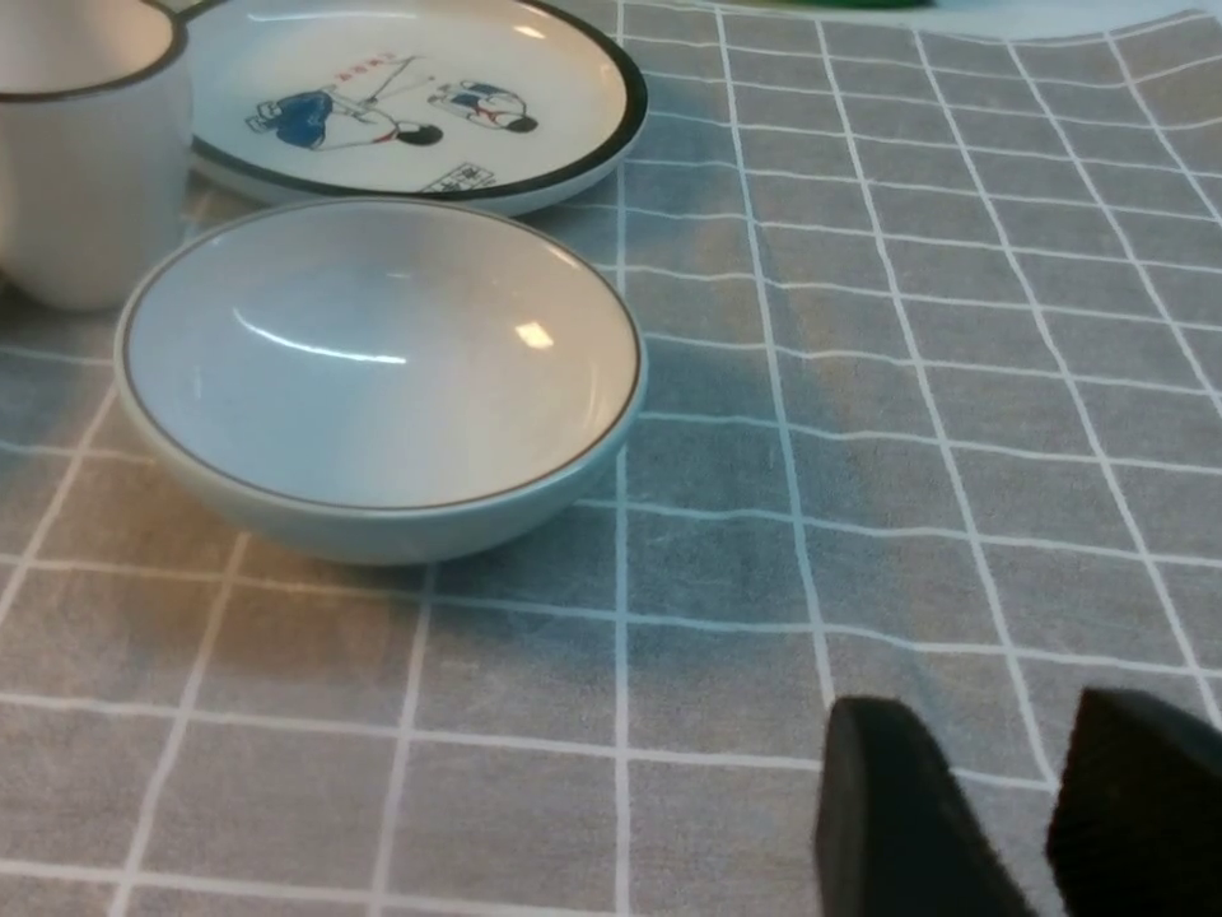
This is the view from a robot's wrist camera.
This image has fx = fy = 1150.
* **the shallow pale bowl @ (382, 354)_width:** 12 cm.
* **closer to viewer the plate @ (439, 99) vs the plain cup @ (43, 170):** The plain cup.
